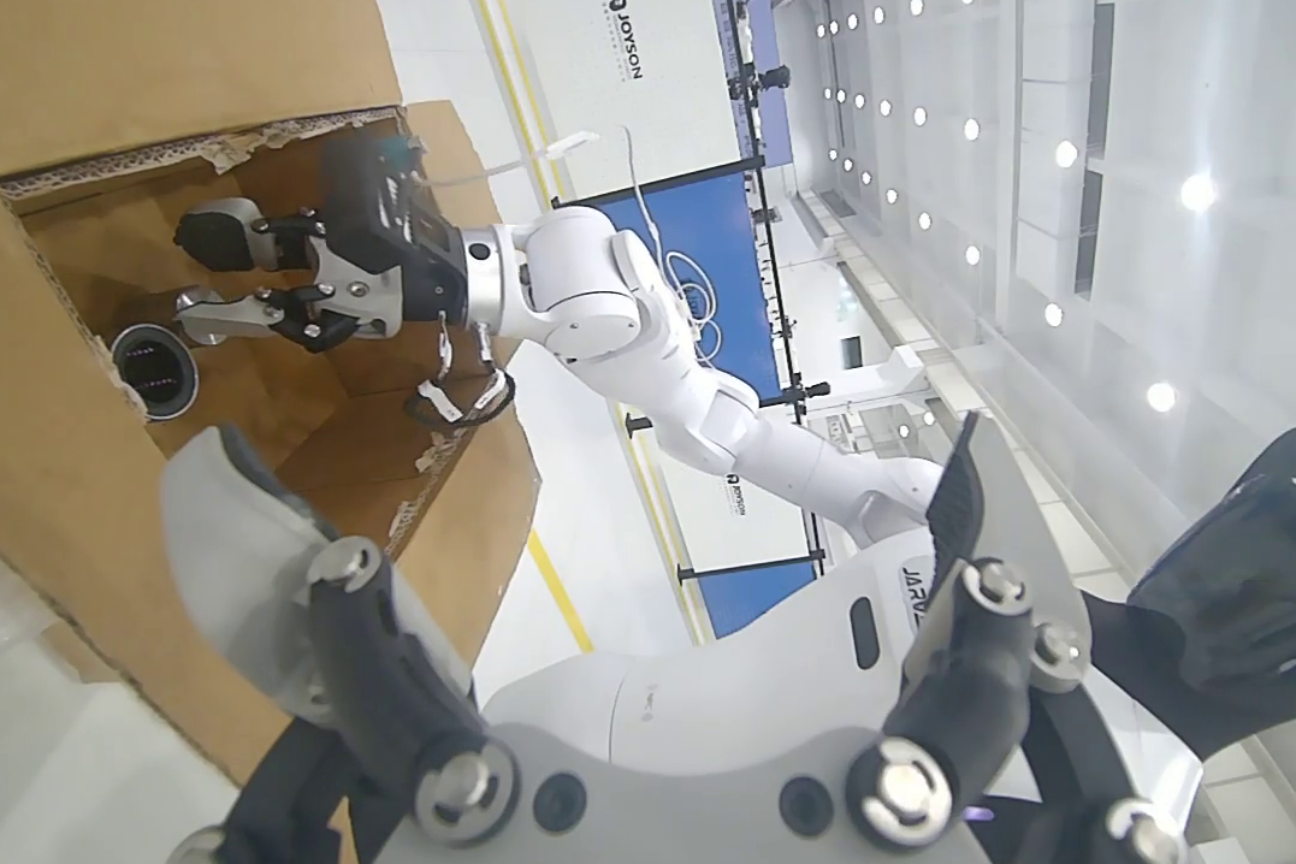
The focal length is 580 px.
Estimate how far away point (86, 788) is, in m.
0.281
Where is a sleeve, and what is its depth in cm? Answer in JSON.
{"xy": [157, 370], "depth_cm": 28.8}
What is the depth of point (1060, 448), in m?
5.806
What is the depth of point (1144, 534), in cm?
497.0
